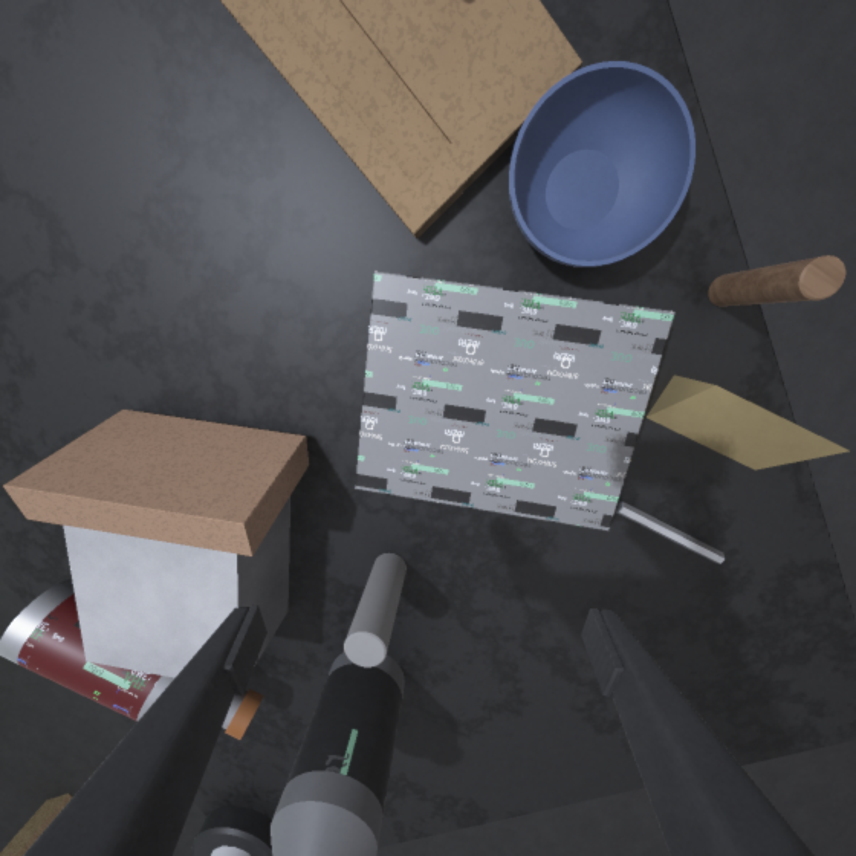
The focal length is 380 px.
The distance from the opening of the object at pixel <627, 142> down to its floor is 3cm.
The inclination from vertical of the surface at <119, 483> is 18 deg.
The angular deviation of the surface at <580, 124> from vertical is 53 deg.
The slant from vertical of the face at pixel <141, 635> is 90 deg.
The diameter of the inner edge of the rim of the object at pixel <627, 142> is 8cm.
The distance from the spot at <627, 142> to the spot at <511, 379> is 13cm.
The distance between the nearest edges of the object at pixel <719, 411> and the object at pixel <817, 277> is 4cm.
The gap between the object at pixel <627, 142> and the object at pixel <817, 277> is 5cm.
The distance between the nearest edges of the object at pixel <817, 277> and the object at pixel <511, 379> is 3cm.
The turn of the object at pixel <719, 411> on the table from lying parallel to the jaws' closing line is 24 deg.
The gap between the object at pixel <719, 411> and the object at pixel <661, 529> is 6cm.
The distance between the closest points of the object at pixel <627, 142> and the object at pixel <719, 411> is 8cm.
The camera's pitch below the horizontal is 74 deg.
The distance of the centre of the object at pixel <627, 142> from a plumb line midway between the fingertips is 16cm.
